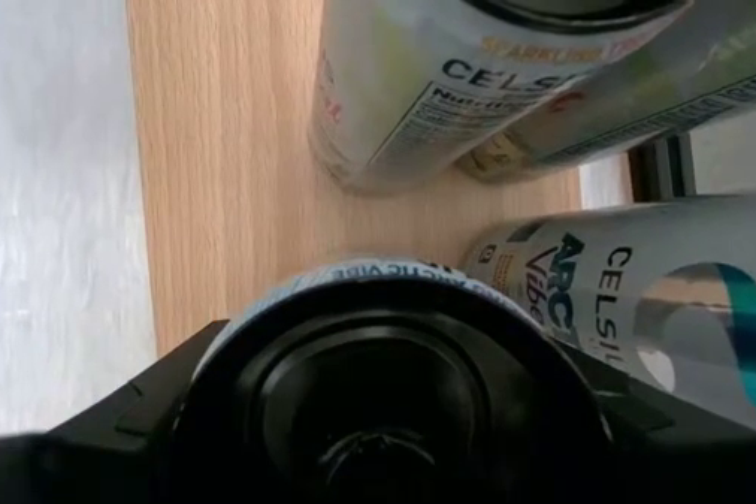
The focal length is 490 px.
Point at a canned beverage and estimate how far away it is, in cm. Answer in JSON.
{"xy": [390, 398], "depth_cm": 7.6}
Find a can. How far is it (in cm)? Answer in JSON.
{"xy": [440, 68], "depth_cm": 7.9}
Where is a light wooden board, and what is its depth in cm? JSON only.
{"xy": [250, 216], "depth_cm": 21.3}
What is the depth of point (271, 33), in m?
0.21
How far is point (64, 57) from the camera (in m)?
0.25
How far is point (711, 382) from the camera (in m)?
0.09
